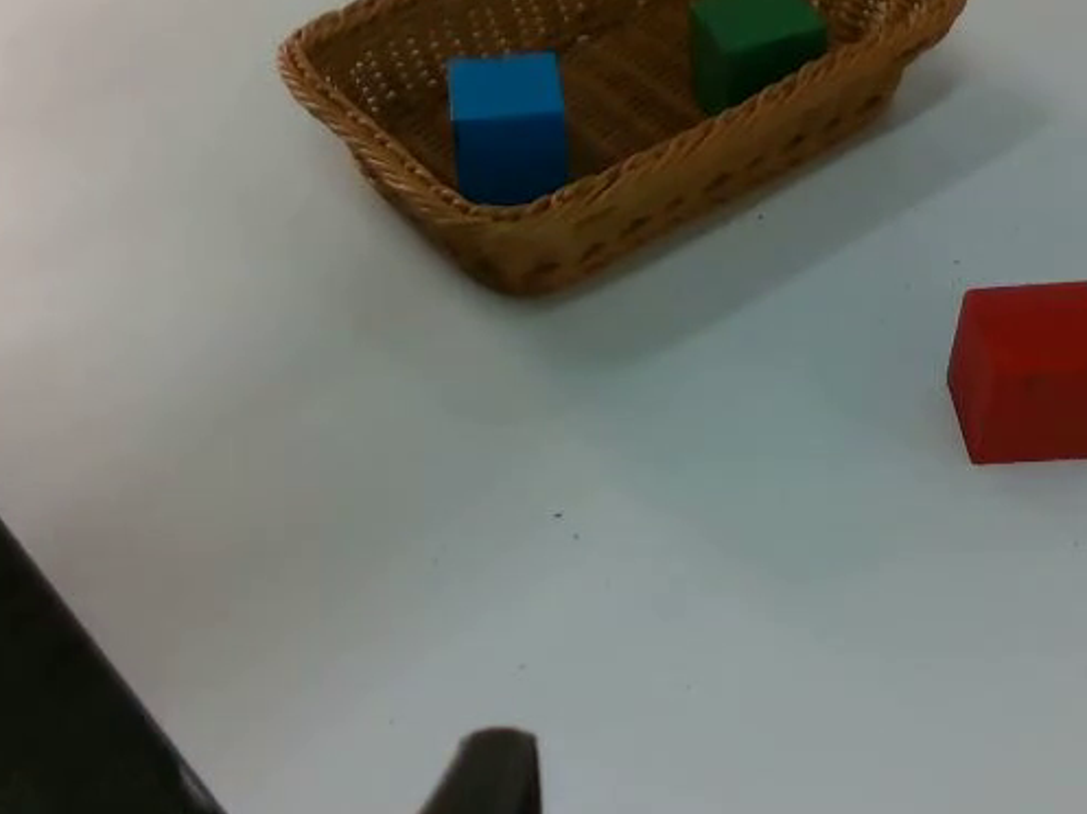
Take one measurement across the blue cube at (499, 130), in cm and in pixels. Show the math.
Actual size: about 4.9 cm
Opposite edges: (454, 134), (565, 125)
Apparent size = sqrt((565 - 454)^2 + (134 - 125)^2) = 111 px
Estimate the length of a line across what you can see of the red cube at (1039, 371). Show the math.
Actual size: about 6.6 cm
Opposite edges: (1034, 284), (1044, 457)
Apparent size = sqrt((1044 - 1034)^2 + (457 - 284)^2) = 173 px
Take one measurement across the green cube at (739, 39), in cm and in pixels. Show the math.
Actual size: about 6.1 cm
Opposite edges: (692, 64), (811, 4)
Apparent size = sqrt((811 - 692)^2 + (64 - 4)^2) = 133 px
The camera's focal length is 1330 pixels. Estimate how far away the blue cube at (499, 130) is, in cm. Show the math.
Depth = focal length * actual size / apparent size = 1330 * 4.9 / 111 = 58.7 cm
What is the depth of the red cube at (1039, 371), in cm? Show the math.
Depth = focal length * actual size / apparent size = 1330 * 6.6 / 173 = 50.7 cm
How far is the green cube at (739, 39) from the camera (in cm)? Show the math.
Depth = focal length * actual size / apparent size = 1330 * 6.1 / 133 = 61.0 cm
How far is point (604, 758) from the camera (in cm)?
43.8
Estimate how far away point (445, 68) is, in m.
0.672
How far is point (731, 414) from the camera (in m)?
0.540
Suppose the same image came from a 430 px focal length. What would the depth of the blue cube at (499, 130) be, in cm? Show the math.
Depth = focal length * actual size / apparent size = 430 * 4.9 / 111 = 19.0 cm
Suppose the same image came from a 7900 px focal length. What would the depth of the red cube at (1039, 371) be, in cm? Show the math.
Depth = focal length * actual size / apparent size = 7900 * 6.6 / 173 = 301.4 cm
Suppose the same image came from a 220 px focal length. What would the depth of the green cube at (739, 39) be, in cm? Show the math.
Depth = focal length * actual size / apparent size = 220 * 6.1 / 133 = 10.1 cm
